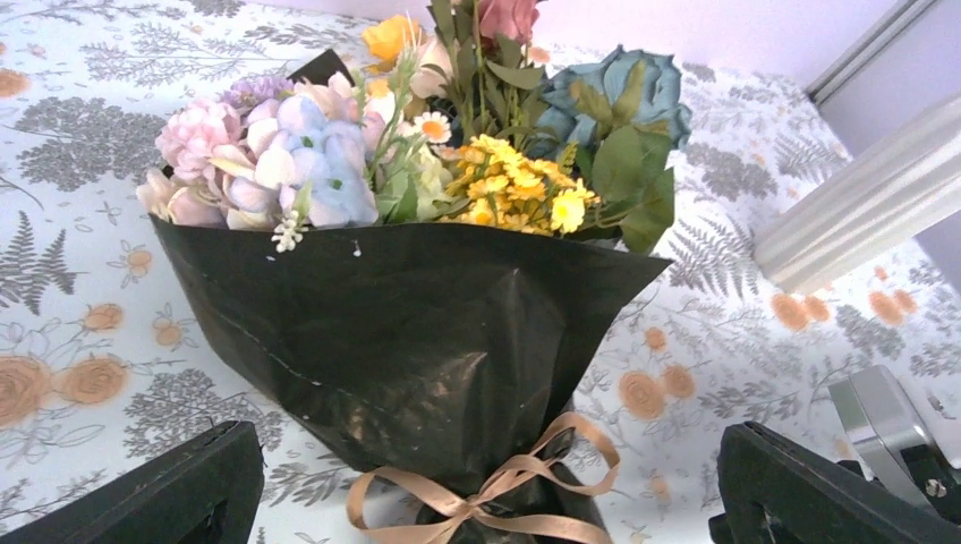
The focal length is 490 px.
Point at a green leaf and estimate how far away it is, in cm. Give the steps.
Position in the image: (521, 78)
Opposite edges: (494, 74), (540, 79)
Size in pixels = sqrt((540 - 494)^2 + (79 - 74)^2) = 46 px
True size ≈ 3.1 cm
Distance from the camera = focal length * true size / size in pixels = 490 * 3.1 / 46 = 33.0 cm
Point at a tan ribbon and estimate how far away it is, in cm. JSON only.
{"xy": [525, 467], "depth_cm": 26.1}
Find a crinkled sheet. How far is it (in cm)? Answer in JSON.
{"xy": [762, 346], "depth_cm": 45.0}
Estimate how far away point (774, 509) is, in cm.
7.8
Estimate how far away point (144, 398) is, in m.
0.279
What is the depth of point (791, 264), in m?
0.477
